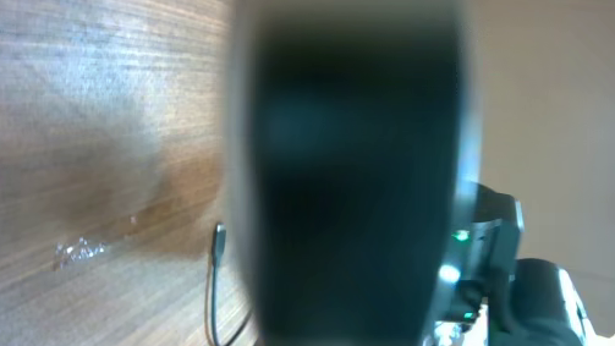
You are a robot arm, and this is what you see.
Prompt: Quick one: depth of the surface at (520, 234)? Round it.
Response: 28 centimeters.

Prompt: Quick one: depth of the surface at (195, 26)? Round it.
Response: 27 centimeters.

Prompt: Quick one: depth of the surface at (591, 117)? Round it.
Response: 82 centimeters.

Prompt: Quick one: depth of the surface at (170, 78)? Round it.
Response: 26 centimeters.

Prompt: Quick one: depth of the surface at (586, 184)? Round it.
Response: 85 centimeters.

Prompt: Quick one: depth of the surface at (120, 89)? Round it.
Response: 23 centimeters.

